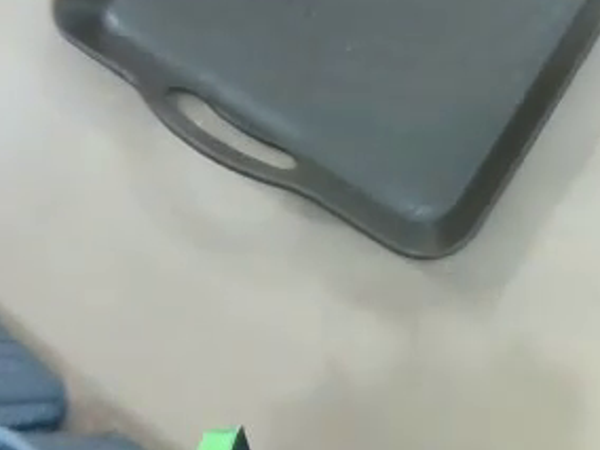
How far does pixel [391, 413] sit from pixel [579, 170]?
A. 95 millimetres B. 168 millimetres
B
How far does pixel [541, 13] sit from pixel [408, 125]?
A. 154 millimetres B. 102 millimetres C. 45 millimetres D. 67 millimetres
B
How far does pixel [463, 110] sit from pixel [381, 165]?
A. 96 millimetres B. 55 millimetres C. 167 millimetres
B
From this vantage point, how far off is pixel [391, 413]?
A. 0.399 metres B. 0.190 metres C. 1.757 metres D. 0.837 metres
A
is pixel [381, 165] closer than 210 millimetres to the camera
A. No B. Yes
A
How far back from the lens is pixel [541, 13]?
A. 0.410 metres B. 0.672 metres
A
